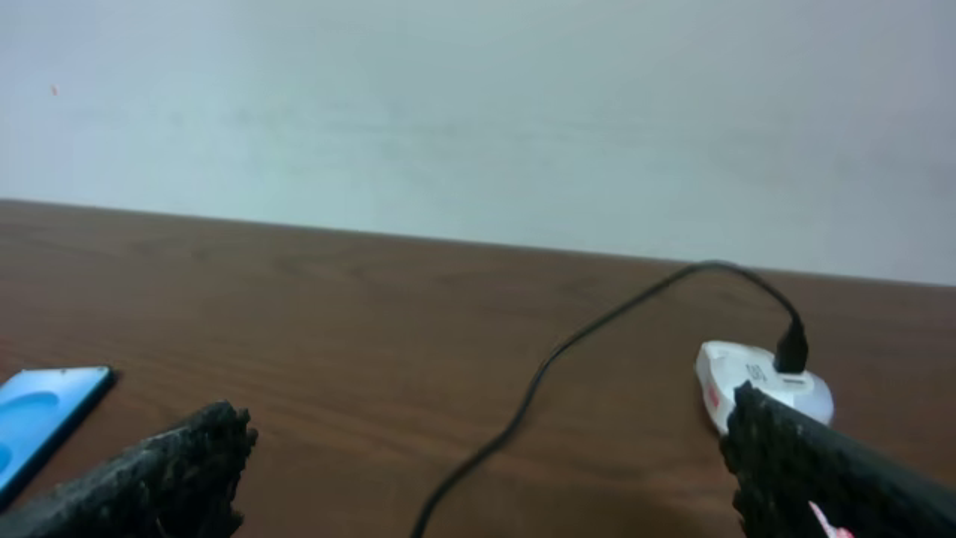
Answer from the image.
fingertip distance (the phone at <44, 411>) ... 40.7 centimetres
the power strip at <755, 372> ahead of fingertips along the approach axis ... 18.9 centimetres
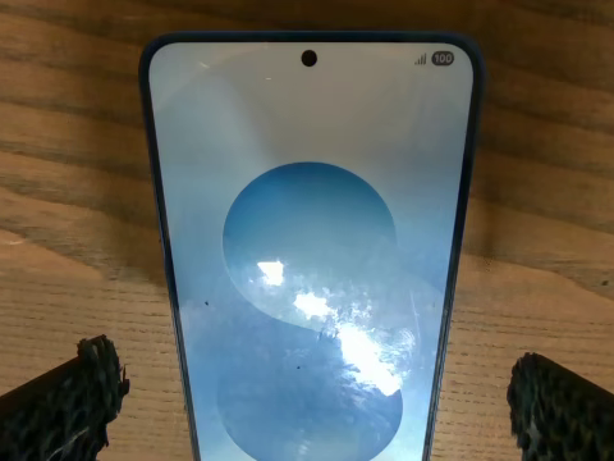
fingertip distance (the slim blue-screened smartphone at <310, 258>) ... 2.9 centimetres
